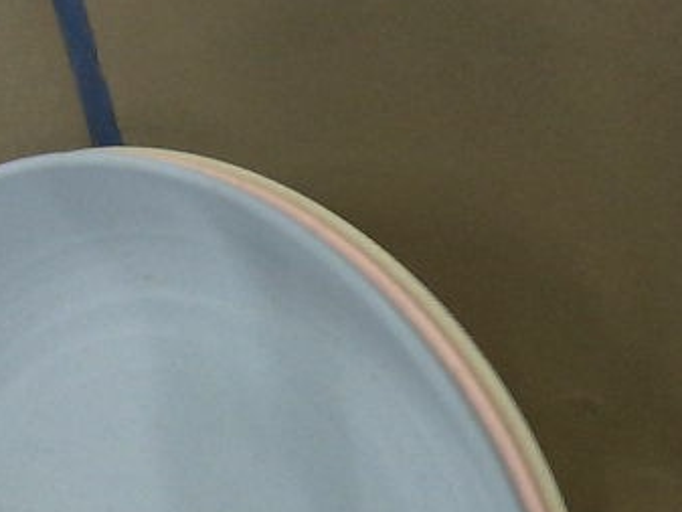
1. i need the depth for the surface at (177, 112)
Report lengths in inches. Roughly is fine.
9 inches.
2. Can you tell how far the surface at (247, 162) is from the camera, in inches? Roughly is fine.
9 inches.
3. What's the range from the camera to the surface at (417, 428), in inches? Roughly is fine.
7 inches.
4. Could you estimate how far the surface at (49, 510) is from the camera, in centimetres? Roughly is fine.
25 centimetres.
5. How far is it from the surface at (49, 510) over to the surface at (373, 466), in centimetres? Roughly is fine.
10 centimetres.
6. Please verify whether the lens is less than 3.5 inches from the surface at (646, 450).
No.
